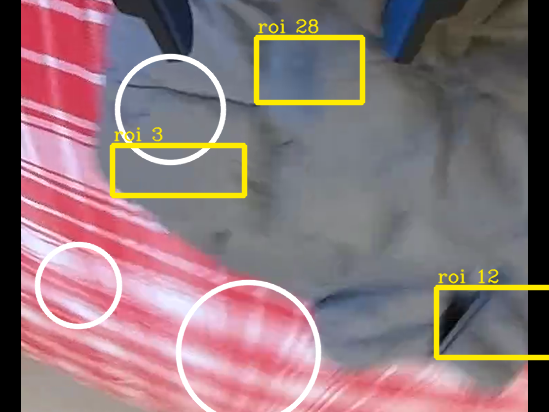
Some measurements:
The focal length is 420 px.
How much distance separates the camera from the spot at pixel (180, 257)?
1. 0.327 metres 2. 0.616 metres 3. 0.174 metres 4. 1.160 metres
1.
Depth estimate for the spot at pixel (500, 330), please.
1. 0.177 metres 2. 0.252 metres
2.
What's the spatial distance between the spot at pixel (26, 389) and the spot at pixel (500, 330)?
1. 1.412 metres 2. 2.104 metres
2.
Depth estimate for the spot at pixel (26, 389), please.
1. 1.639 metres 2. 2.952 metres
1.
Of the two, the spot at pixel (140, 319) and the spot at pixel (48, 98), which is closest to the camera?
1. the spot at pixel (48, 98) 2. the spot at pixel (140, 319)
1.
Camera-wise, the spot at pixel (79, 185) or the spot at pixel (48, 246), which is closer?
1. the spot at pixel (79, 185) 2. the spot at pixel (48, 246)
1.
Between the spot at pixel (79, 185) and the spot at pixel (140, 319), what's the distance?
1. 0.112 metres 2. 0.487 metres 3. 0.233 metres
3.
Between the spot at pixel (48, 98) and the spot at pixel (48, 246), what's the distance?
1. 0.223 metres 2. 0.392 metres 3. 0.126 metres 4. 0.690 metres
1.
